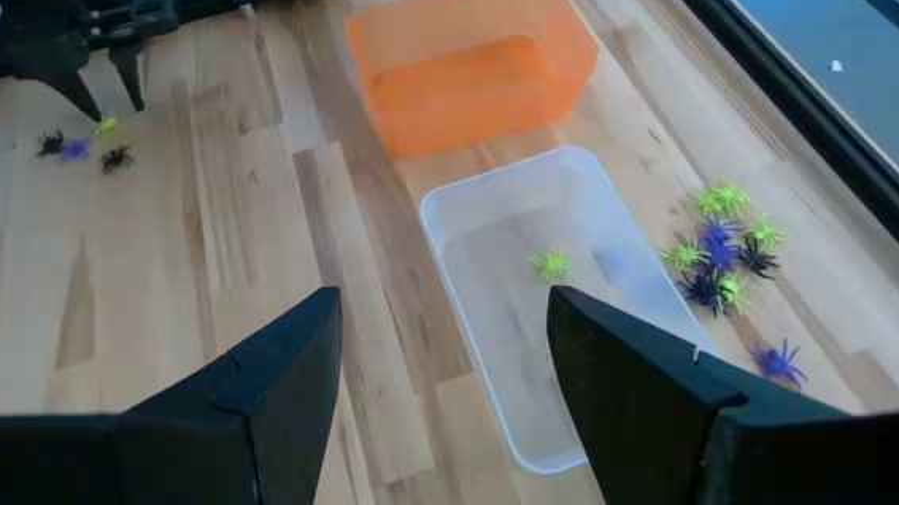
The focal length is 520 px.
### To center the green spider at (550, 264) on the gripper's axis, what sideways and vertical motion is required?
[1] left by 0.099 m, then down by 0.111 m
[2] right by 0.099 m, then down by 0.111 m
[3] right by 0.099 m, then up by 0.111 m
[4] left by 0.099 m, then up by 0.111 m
2

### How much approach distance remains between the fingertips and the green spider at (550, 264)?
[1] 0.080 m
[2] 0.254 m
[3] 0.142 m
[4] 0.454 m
2

